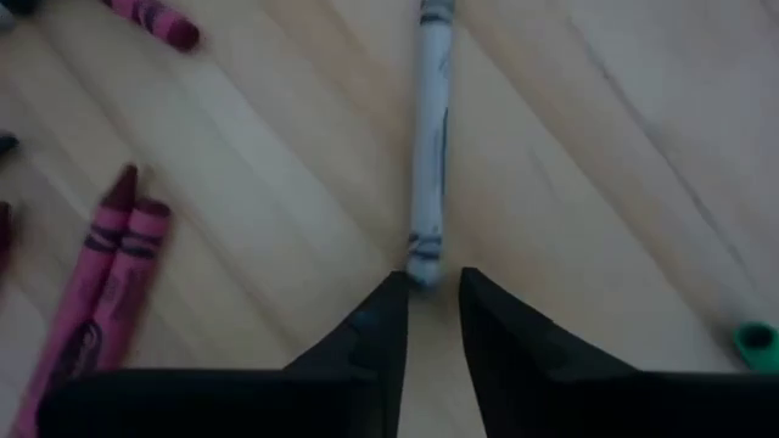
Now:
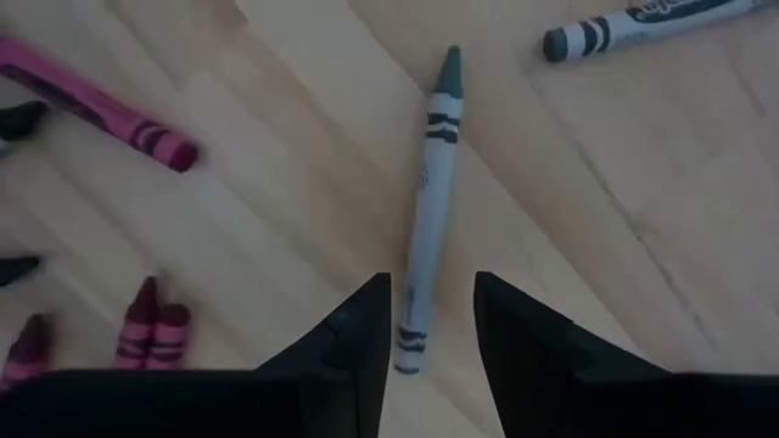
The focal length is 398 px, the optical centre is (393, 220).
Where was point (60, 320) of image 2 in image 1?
[29, 213]
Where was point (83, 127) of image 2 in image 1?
[87, 8]
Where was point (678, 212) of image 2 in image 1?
[700, 123]
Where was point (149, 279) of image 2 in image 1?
[128, 168]
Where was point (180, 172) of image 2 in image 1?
[180, 52]
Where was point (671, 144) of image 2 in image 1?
[687, 49]
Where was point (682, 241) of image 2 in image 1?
[706, 156]
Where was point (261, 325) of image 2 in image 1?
[244, 230]
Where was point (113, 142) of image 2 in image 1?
[115, 25]
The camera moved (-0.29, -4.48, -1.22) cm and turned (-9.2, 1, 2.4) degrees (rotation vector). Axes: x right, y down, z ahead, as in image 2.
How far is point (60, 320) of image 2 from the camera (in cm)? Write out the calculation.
In image 1: (29, 213)
Lens distortion: small
Corrected for the turn = (29, 213) rotated by (9.2, -1, -2.4) degrees = (10, 164)
Shift in y = 164 − 320 = -156 px
Pixels from centre = 164 − 220 = -56 px
Depth = (focal length × move down − pixels from centre × move ahead) ÷ shift = (398 × (-4.48) − (-56) × (-1.22)) ÷ (-156) = (-1783.04 − 68.32) ÷ (-156) = -1851.36 ÷ (-156) = 11.9 cm
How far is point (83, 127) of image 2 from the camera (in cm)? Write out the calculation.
In image 1: (87, 8)
Lens distortion: small
Corrected for the turn = (87, 8) rotated by (9.2, -1, -2.4) degrees = (31, -71)
Shift in y = -71 − 127 = -198 px
Pixels from centre = -71 − 220 = -291 px
Depth = (focal length × move down − pixels from centre × move ahead) ÷ shift = (398 × (-4.48) − (-291) × (-1.22)) ÷ (-198) = (-1783.04 − 355.02) ÷ (-198) = -2138.06 ÷ (-198) = 10.8 cm
